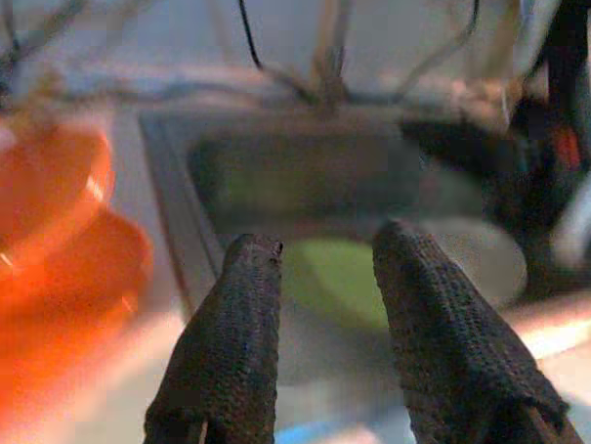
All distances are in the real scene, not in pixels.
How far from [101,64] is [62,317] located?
1.273ft

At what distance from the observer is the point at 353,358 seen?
0.21m

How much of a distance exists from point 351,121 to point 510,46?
39.1cm

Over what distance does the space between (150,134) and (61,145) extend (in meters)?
0.20

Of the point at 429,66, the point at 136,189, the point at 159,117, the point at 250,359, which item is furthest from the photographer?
the point at 429,66

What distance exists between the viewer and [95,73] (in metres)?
0.48

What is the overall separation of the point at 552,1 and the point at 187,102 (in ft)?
1.79

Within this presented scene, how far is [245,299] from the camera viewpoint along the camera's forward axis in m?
0.07

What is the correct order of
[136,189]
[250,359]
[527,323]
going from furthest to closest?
1. [136,189]
2. [527,323]
3. [250,359]

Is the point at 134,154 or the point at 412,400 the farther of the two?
the point at 134,154

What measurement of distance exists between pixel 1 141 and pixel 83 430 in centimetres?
16.2

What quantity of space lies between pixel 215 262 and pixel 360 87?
1.598 ft

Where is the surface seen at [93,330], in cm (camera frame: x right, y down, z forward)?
(-9.6, 5.2, 18.8)

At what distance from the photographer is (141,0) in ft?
1.48

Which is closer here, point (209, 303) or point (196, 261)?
point (209, 303)

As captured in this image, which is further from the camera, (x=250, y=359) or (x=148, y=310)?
(x=148, y=310)

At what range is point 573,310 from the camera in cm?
26.2

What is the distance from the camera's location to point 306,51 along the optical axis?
56.8 cm

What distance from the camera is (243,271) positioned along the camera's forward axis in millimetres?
79

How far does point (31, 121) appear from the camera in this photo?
23.6cm

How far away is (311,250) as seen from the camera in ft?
1.86

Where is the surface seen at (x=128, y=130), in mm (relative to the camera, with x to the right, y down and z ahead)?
(-180, -98, 425)

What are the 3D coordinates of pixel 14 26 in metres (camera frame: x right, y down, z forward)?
(-0.294, -0.204, 0.411)
